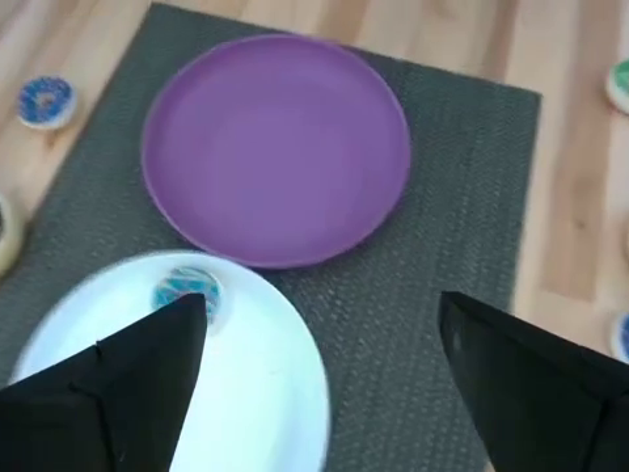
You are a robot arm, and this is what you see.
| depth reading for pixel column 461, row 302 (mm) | 99 |
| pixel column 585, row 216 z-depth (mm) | 333 |
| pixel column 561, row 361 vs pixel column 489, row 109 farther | pixel column 489, row 109 |
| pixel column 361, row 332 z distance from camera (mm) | 294 |
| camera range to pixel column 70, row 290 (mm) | 293 |
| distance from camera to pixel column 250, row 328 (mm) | 284 |
